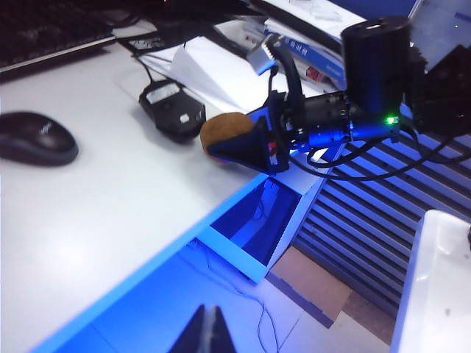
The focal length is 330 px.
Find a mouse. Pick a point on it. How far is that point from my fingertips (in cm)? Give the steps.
Where the fingertips would meet: at (209, 311), depth: about 9.5 cm
Mouse: at (33, 139), depth: about 33.8 cm
Forward = object depth - fingertip depth = 33.8 - 9.5 = 24.3 cm
Right of the fingertips: about -20.0 cm
Down from the fingertips: about -7.6 cm
Distance = sqrt(forward^2 + right^2 + down^2) = sqrt(24.3^2 + (-20.0)^2 + (-7.6)^2) = 32.4 cm
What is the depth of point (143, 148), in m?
0.421
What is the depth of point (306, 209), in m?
1.180
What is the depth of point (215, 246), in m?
1.230
